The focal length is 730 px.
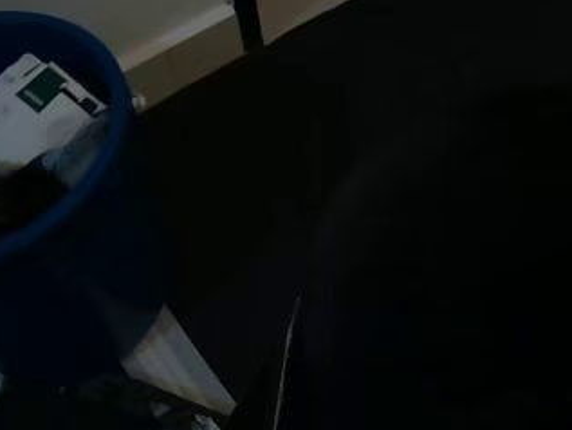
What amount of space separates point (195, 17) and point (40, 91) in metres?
0.298

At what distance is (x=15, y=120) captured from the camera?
1.973ft

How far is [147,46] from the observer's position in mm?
845

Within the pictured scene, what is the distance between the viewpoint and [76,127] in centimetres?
60.6

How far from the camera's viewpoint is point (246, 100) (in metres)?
0.897

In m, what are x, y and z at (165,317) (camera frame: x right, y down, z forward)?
(-0.122, 0.103, 0.765)

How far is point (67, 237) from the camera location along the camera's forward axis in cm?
55.3

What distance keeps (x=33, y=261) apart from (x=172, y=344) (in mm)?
238

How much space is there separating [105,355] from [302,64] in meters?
0.427

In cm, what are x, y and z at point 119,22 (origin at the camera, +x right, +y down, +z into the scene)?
(-18.0, -20.9, 79.9)

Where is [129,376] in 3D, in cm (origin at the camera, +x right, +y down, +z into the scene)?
(-15.0, 15.5, 73.4)

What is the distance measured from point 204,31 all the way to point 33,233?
421 millimetres

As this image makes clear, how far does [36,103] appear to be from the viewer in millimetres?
604

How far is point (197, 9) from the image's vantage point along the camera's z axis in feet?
2.789

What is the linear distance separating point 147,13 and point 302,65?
20.7 cm

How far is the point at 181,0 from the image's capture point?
83.0 centimetres

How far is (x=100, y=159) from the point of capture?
55.4cm
